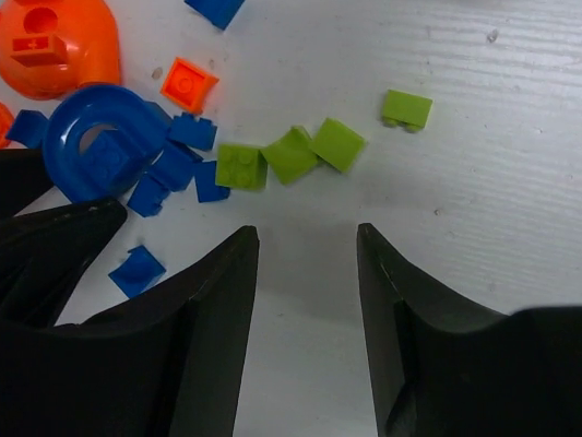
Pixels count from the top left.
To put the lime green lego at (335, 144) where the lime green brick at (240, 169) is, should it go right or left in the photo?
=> left
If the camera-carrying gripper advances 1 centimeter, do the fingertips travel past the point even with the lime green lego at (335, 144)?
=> nope
